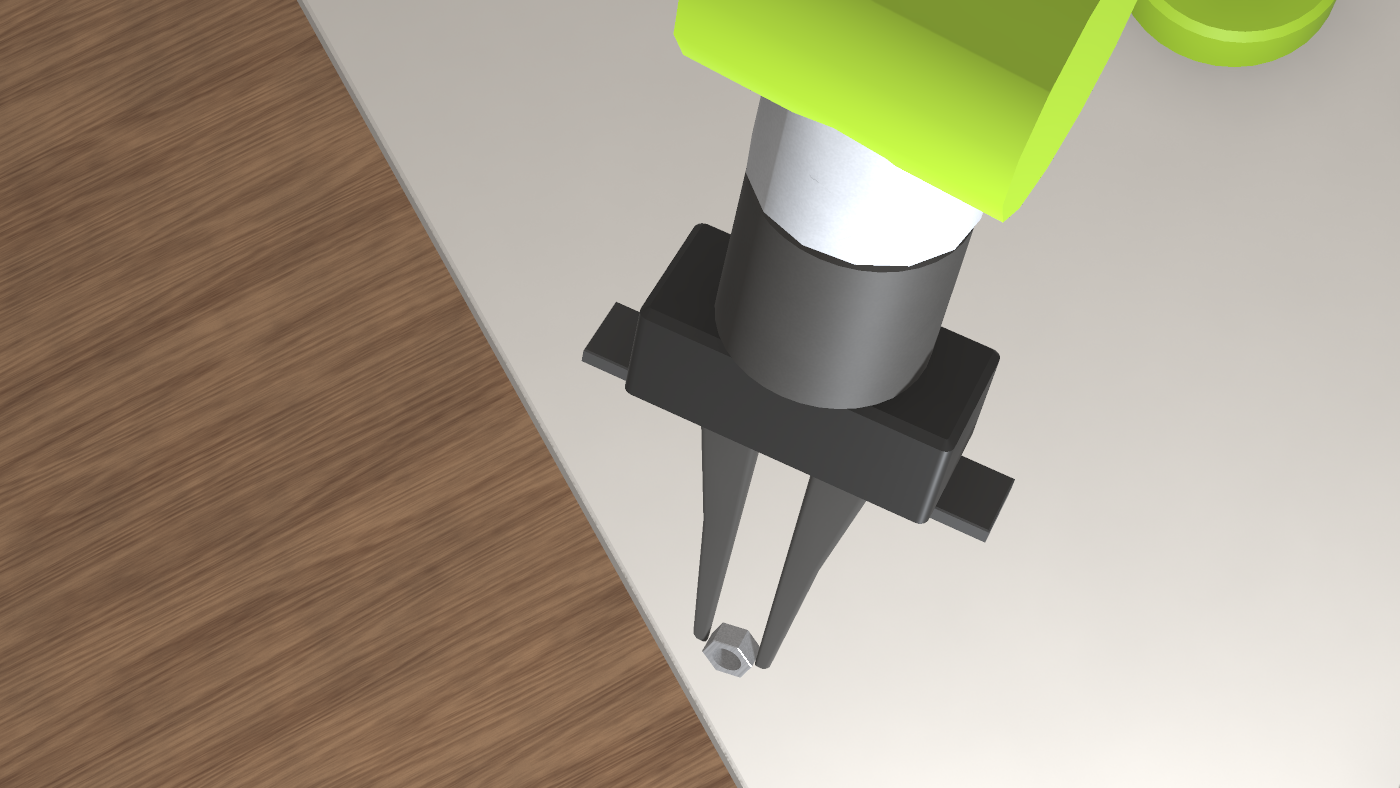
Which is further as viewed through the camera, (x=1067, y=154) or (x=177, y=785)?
(x=177, y=785)

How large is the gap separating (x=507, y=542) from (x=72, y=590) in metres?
0.312

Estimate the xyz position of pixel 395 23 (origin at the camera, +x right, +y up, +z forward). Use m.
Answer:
(-0.154, 0.188, 1.335)

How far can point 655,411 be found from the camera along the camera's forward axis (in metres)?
1.265

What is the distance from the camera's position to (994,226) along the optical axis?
1.294 meters

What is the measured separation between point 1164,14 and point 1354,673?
1.094ft

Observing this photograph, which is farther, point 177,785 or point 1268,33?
point 177,785

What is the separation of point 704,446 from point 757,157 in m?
0.144

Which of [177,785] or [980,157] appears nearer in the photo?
[980,157]

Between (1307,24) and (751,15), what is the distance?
720 millimetres

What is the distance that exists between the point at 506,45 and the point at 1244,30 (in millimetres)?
366

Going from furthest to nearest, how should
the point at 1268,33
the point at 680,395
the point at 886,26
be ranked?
the point at 1268,33 > the point at 680,395 > the point at 886,26

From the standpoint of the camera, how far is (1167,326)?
1276 mm

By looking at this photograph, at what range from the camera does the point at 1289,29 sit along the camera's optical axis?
50.81 inches

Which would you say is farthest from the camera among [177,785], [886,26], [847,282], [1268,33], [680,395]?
[177,785]

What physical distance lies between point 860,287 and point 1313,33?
684mm

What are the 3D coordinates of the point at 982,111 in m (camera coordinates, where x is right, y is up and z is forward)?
(0.067, 0.067, 0.625)

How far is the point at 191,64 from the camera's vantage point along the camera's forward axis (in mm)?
2013

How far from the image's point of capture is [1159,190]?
129.9cm

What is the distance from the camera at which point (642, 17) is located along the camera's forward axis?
1.334 metres

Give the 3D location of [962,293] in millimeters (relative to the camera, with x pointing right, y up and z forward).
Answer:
(128, 49, 1283)

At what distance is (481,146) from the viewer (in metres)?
1.312

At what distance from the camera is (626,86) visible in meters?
1.321
